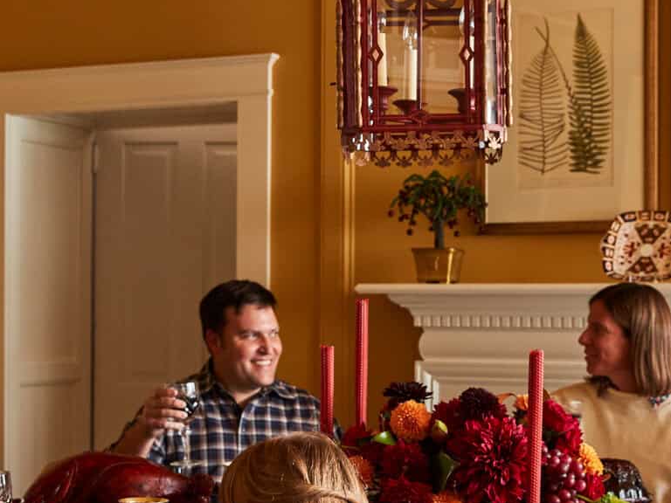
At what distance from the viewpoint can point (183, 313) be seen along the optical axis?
5.61m

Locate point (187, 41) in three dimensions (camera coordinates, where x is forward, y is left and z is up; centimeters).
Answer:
(499, 52, 74)

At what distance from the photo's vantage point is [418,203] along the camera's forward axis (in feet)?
14.6

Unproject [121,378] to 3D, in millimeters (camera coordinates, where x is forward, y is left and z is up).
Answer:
(5676, 860, -513)

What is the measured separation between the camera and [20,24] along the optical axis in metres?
5.29

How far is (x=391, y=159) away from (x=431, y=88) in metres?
0.16

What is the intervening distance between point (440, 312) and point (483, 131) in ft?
7.41

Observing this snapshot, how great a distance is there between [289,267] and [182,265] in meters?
0.92

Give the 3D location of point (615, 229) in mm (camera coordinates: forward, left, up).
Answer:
(4214, -846, 68)

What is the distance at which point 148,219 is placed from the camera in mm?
5649

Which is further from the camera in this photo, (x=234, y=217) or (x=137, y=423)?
(x=234, y=217)

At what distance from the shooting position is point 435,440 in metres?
2.17

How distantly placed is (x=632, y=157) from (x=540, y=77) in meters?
0.40

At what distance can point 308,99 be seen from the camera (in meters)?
4.77

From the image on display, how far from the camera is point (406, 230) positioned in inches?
181

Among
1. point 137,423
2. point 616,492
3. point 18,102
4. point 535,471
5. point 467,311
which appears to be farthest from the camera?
point 18,102

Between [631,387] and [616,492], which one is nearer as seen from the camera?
[616,492]

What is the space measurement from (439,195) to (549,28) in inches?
24.7

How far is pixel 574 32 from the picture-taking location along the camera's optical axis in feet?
14.4

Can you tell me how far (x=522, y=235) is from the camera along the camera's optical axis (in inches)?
175

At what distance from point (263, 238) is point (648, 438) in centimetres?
193

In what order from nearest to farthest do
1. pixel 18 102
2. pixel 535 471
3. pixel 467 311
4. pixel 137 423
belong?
1. pixel 535 471
2. pixel 137 423
3. pixel 467 311
4. pixel 18 102

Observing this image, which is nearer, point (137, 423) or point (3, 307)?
point (137, 423)
